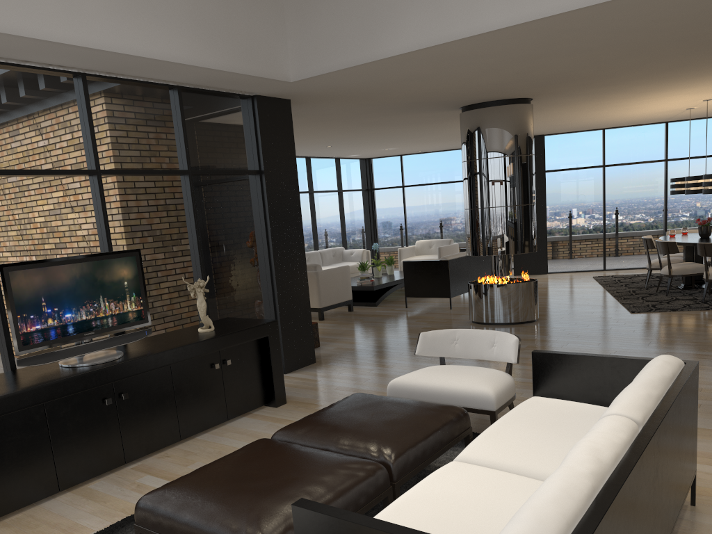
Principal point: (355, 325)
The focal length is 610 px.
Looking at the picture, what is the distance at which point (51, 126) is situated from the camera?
4356 mm

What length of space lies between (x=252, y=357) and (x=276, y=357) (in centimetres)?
21

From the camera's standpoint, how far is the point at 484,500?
2259mm

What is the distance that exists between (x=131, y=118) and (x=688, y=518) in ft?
15.3

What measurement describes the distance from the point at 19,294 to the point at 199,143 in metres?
2.27

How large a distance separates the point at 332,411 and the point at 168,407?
1.53 m

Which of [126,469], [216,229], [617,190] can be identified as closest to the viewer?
[126,469]

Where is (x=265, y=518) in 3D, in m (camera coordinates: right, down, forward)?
(-0.34, 0.74, 2.35)

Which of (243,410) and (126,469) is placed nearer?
(126,469)

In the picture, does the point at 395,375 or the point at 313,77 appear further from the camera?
the point at 395,375

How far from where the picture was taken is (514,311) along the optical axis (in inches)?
305

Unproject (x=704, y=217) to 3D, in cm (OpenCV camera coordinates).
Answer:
(659, -204, 1163)

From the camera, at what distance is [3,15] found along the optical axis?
346cm

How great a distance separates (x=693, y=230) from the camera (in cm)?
1032

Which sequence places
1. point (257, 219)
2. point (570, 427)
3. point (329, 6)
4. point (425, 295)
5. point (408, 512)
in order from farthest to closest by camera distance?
1. point (425, 295)
2. point (257, 219)
3. point (329, 6)
4. point (570, 427)
5. point (408, 512)

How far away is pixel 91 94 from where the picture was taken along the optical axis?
4.59m

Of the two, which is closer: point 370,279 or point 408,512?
point 408,512

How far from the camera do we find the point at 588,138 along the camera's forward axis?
11860mm

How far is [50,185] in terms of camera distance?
4.37 meters

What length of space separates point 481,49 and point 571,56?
1028 mm

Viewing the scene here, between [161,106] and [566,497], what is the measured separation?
15.3ft

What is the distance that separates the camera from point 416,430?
10.4 feet

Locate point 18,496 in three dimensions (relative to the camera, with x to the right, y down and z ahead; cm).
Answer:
(-198, 100, 360)
